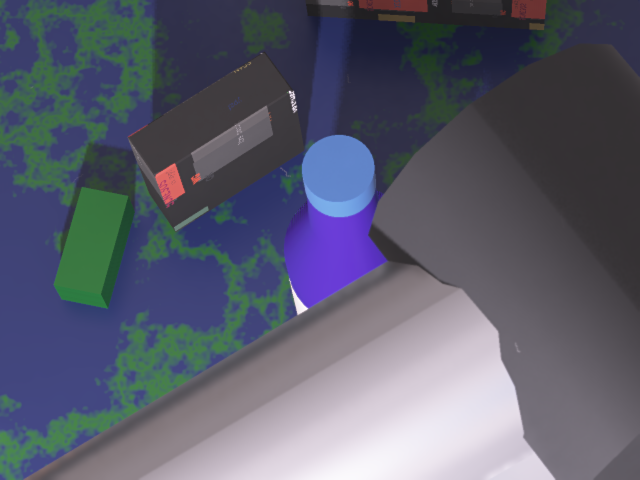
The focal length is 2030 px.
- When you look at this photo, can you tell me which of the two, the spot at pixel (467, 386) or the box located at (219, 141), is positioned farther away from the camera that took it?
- The box located at (219, 141) is farther.
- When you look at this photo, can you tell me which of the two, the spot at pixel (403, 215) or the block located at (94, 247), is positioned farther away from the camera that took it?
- The block located at (94, 247) is farther.
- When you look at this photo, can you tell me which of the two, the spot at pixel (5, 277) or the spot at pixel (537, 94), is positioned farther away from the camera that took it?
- The spot at pixel (5, 277) is farther.
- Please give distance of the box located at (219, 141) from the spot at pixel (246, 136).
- About 2.0 cm, straight-line.
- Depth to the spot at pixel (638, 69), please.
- 109.7 cm.
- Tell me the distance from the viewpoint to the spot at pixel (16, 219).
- It's roughly 108.9 cm from the lens.
